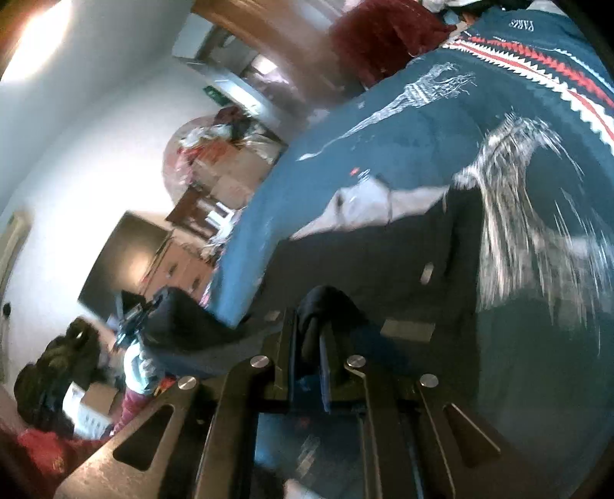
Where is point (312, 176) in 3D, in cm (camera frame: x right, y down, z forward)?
(2.3, -26.3, 74.9)

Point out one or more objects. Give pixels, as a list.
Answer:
- red-and-white zigzag band (537, 73)

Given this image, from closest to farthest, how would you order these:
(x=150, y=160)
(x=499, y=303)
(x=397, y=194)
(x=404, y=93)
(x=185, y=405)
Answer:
(x=185, y=405) < (x=499, y=303) < (x=397, y=194) < (x=404, y=93) < (x=150, y=160)

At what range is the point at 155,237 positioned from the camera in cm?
152.0

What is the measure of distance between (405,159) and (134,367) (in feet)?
2.259

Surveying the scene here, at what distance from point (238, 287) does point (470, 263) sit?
0.632 m

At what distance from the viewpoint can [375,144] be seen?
1.884 feet

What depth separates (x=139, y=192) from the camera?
1608 millimetres

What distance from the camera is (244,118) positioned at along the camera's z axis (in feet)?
6.633

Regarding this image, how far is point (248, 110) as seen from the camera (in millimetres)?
1946

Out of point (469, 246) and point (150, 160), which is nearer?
point (469, 246)

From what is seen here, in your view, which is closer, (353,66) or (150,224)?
(353,66)

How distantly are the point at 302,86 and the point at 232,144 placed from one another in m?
0.831

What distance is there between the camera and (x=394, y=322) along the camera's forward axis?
282 millimetres

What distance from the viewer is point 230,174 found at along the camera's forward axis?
1.698m

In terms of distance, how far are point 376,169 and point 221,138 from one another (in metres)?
1.766

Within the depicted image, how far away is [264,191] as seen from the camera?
104.6cm

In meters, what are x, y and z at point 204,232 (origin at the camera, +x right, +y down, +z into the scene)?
(-0.855, -0.204, 1.855)
